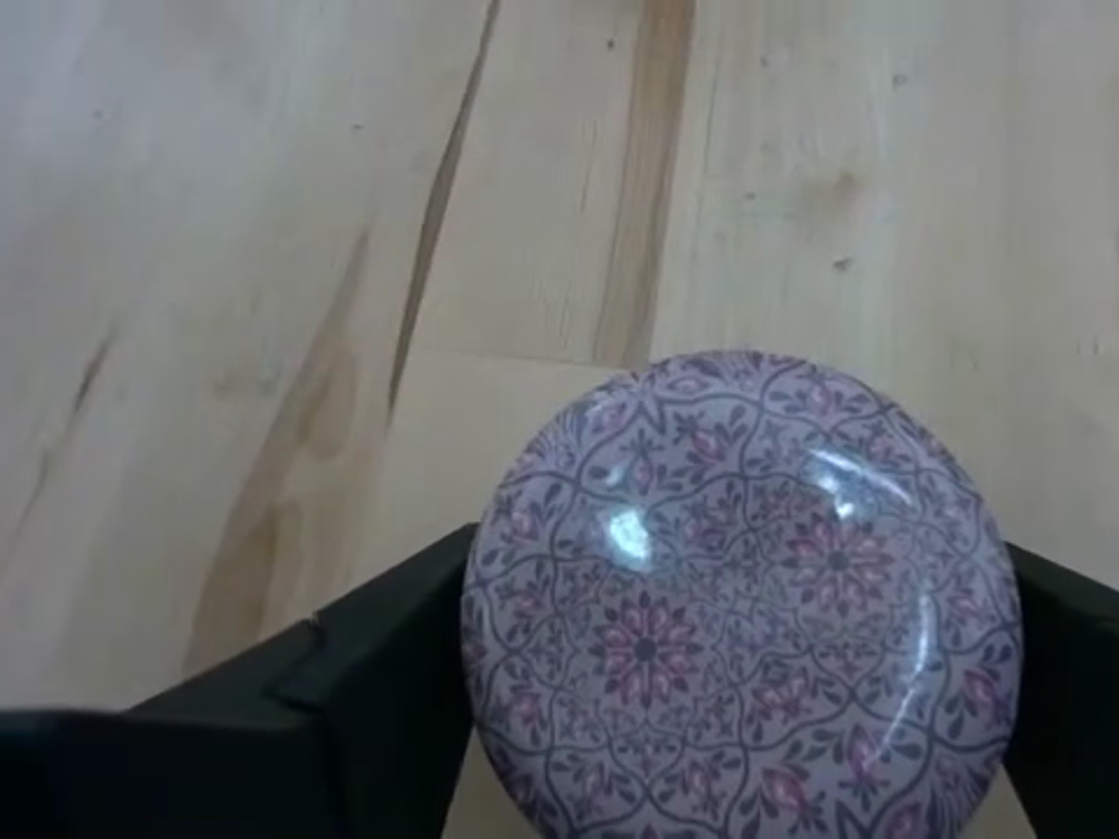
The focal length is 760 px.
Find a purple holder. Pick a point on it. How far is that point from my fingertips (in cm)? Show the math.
Where the fingertips would meet: pixel (724, 558), depth ≈ 11.0 cm
Purple holder: pixel (744, 609), depth ≈ 7.8 cm
Ahead = object depth - fingertip depth = 7.8 - 11.0 = -3.2 cm
Right of the fingertips ≈ -0.1 cm
Down from the fingertips ≈ 0.0 cm
Straight-line distance = sqrt(ahead^2 + right^2 + down^2) = sqrt((-3.2)^2 + (-0.1)^2 + 0.0^2) = 3.2 cm
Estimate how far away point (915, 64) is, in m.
0.162
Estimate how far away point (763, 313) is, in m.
0.140
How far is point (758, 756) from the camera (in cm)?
7.4
